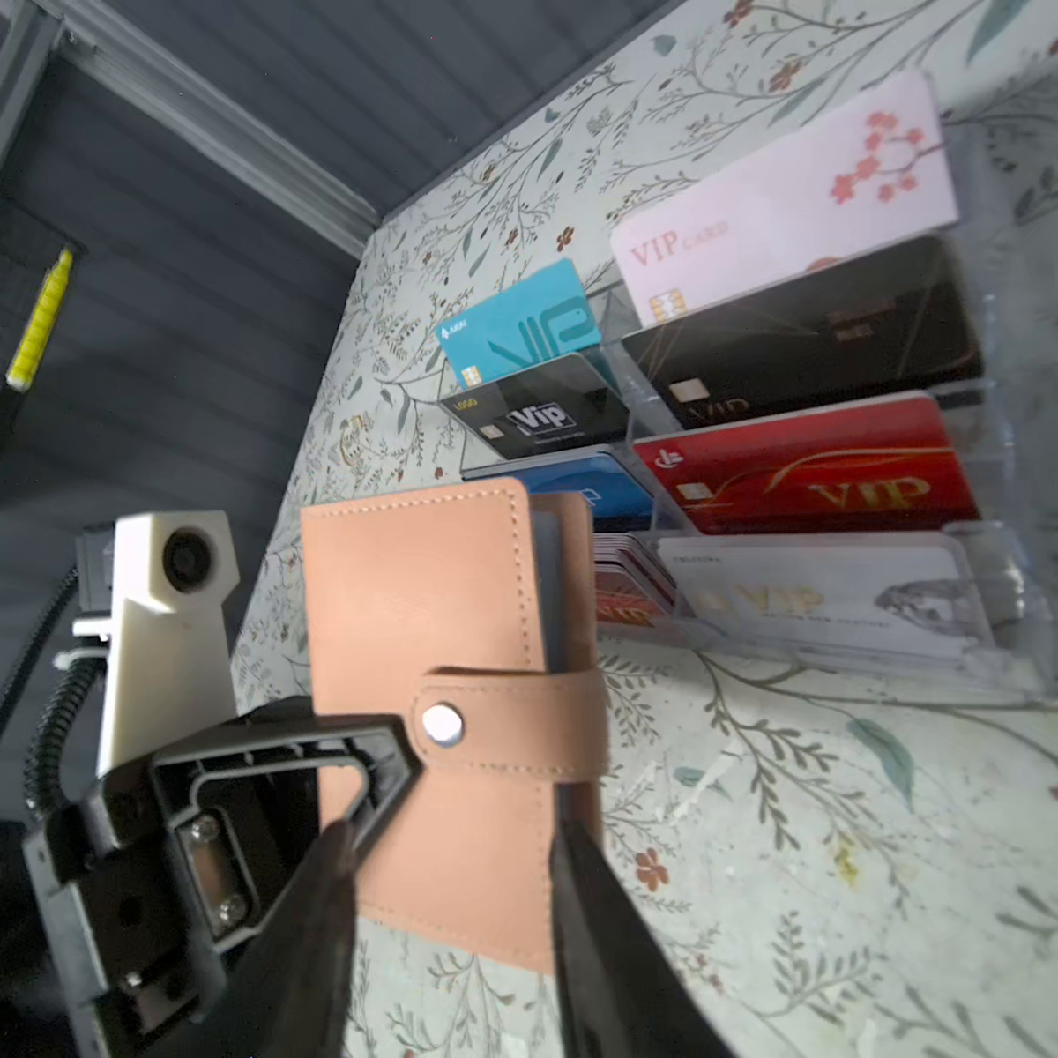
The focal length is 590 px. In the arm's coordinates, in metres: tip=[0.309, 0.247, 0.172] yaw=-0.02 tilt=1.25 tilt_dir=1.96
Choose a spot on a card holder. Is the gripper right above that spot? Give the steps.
Card holder: at (420, 563)
Going straight down, the gripper lands at: (856, 891)
Error right in the image ~ -0.020 m
Error up in the image ~ 0.061 m
Image right, in the arm's axes = (cos(yaw), sin(yaw)) = (cos(-0.02), sin(-0.02)) = (1.000, -0.020)
Image up, in the arm's axes = (-sin(yaw), cos(yaw)) = (0.020, 1.000)
Move = error right * image right + error up * image up = -0.020 * (1.000, -0.020) + 0.061 * (0.020, 1.000) = (-0.019, 0.061) m
Target = tip + move = (0.309, 0.247) + (-0.019, 0.061) = (0.290, 0.308) m
Distance to move = sqrt((-0.019)**2 + 0.061**2) = 0.064 m
Lined up (within 0.02 m)? 0.064 >= 0.02, so no
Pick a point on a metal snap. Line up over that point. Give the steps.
Metal snap: at (443, 725)
Going straight down, the gripper lands at: (856, 891)
Error right in the image ~ -0.028 m
Error up in the image ~ 0.028 m
Image right, in the arm's axes = (cos(yaw), sin(yaw)) = (cos(-0.02), sin(-0.02)) = (1.000, -0.020)
Image up, in the arm's axes = (-sin(yaw), cos(yaw)) = (0.020, 1.000)
Move = error right * image right + error up * image up = -0.028 * (1.000, -0.020) + 0.028 * (0.020, 1.000) = (-0.027, 0.029) m
Target = tip + move = (0.309, 0.247) + (-0.027, 0.029) = (0.282, 0.276) m
Distance to move = sqrt((-0.027)**2 + 0.029**2) = 0.040 m
Lined up before moving (within 0.02 m)? 0.040 >= 0.02, so no
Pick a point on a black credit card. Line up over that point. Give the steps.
Black credit card: at (854, 332)
Going straight down, the gripper lands at: (856, 891)
Error right in the image ~ 0.070 m
Error up in the image ~ 0.114 m
Image right, in the arm's axes = (cos(yaw), sin(yaw)) = (cos(-0.02), sin(-0.02)) = (1.000, -0.020)
Image up, in the arm's axes = (-sin(yaw), cos(yaw)) = (0.020, 1.000)
Move = error right * image right + error up * image up = 0.070 * (1.000, -0.020) + 0.114 * (0.020, 1.000) = (0.072, 0.113) m
Target = tip + move = (0.309, 0.247) + (0.072, 0.113) = (0.381, 0.360) m
Distance to move = sqrt(0.072**2 + 0.113**2) = 0.134 m
Lined up before moving (within 0.02 m)? 0.134 >= 0.02, so no
